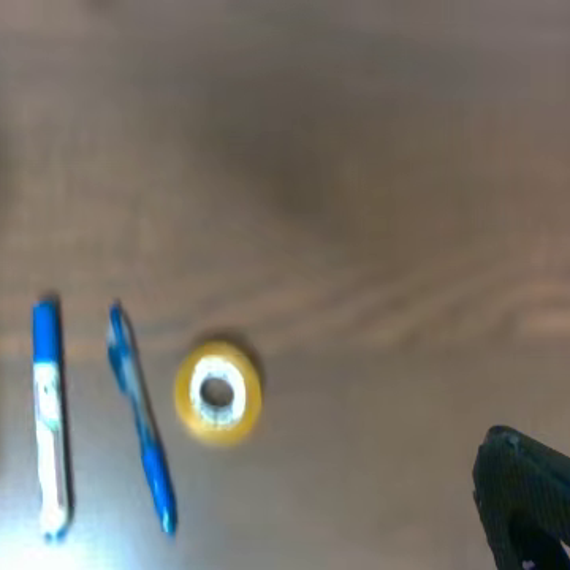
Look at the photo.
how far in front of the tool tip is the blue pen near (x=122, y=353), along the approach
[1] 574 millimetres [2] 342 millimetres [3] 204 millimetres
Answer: [3] 204 millimetres
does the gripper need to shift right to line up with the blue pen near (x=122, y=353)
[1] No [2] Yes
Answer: [1] No
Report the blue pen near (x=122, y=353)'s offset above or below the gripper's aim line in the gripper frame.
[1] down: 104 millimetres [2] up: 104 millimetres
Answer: [1] down: 104 millimetres
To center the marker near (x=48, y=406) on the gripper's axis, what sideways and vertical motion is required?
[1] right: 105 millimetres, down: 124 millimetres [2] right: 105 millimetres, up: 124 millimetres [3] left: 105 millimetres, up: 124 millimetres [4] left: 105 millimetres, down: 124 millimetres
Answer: [4] left: 105 millimetres, down: 124 millimetres
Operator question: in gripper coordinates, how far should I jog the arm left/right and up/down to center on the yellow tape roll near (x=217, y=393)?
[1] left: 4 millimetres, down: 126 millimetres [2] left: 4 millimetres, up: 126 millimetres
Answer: [1] left: 4 millimetres, down: 126 millimetres
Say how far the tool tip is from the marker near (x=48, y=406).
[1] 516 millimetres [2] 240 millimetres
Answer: [2] 240 millimetres
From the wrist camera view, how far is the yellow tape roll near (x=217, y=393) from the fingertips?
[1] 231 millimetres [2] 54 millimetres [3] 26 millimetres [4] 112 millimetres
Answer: [1] 231 millimetres
